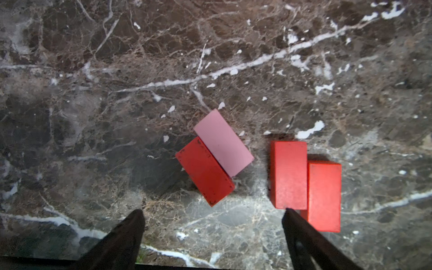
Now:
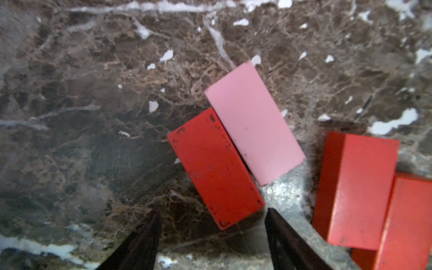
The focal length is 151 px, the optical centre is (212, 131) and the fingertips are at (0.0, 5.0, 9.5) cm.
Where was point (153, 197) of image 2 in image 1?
[170, 193]
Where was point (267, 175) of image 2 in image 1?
[233, 171]
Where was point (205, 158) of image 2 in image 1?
[197, 165]
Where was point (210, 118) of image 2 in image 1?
[197, 142]
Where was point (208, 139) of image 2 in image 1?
[198, 153]
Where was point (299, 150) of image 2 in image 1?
[250, 154]
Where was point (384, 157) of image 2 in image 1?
[299, 153]
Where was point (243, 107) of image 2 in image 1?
[215, 133]
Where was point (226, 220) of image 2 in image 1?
[213, 200]
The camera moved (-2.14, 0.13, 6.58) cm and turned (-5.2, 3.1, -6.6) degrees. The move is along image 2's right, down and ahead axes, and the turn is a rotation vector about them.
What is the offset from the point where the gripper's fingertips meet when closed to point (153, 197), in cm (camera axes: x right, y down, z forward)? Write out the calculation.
In image 1: (170, 193)
Lens distortion: small
With the camera's turn undone = (170, 193) rotated by (5.2, -3.1, 6.6) degrees = (156, 173)
Parallax in y = 173 - 197 = -24 px
Pixels from centre = 173 - 131 = 42 px
Depth = (focal length × move down - pixels from centre × move ahead) / parallax = (151 × 0.13 - 42 × 6.58) / (-24) = (19.63 - 276.36) / (-24) = -256.73 / (-24) = 10.7 cm
Right of the camera ≈ -4.2 cm
Down from the camera ≈ 4.4 cm
From the fingertips = (right, down, depth) - fingertips = (-4.2, 4.4, 10.7) - (0.0, 5.0, 9.5) = (-4.2, -0.6, 1.2) cm
If I closed now, would that point be between the fingertips? maybe
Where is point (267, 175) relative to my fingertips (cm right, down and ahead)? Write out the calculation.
In image 1: (233, 171)
Lens distortion: small
With the camera's turn undone = (233, 171) rotated by (5.2, -3.1, 6.6) degrees = (221, 158)
Parallax in x = 221 - 267 = -46 px
Pixels from centre = 221 - 212 = 9 px
Depth = (focal length × move right - pixels from centre × move ahead) / parallax = (151 × (-2.14) - 9 × 6.58) / (-46) = (-323.14 - 59.22) / (-46) = -382.36 / (-46) = 8.3 cm
Right of the camera = (x - centre x) × depth / focal length = (267 - 212) × 8.3 / 151 = 3.0 cm
Down from the camera = (y - centre y) × depth / focal length = (175 - 131) × 8.3 / 151 = 2.4 cm
From the fingertips = (right, down, depth) - fingertips = (3.0, 2.4, 8.3) - (0.0, 5.0, 9.5) = (3.0, -2.6, -1.2) cm
If I closed now, would that point be between the fingertips? no
